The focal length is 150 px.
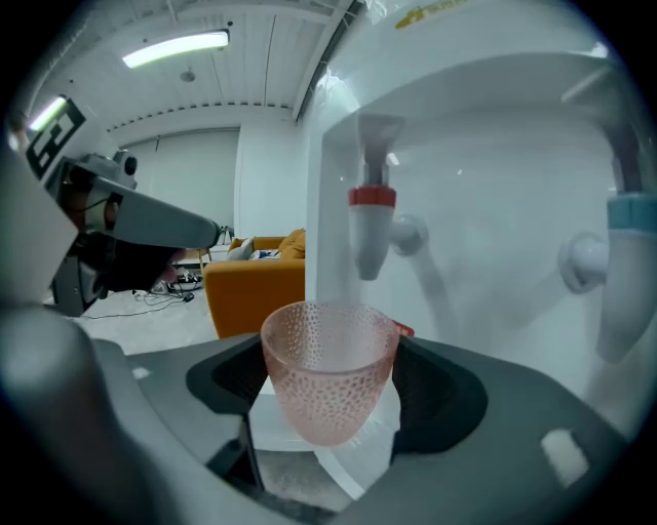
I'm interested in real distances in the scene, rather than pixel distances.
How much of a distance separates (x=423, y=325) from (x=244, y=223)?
2805 mm

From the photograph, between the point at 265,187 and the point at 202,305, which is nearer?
the point at 202,305

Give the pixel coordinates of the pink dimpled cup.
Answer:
(329, 374)

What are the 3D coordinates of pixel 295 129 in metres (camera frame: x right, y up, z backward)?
(-0.652, 2.352, -2.323)

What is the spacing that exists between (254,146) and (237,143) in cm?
46.6

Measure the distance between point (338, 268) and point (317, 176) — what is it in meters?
0.085

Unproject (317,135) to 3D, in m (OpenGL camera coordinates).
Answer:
(-0.013, 0.116, -0.124)

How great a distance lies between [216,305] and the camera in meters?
0.449

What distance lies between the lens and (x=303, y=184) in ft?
7.062

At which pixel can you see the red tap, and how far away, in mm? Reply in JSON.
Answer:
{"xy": [372, 221], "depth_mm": 72}

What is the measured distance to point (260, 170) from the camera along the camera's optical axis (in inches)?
90.36

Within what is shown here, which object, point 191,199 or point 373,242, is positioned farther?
point 191,199

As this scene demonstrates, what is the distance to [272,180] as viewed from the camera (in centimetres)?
238.5

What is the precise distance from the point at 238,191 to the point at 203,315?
2067 millimetres

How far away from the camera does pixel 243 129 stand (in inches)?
80.56

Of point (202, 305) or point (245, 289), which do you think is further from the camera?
point (202, 305)

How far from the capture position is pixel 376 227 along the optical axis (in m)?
0.073

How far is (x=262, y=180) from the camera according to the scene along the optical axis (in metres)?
2.338

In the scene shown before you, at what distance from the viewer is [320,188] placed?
0.129 m
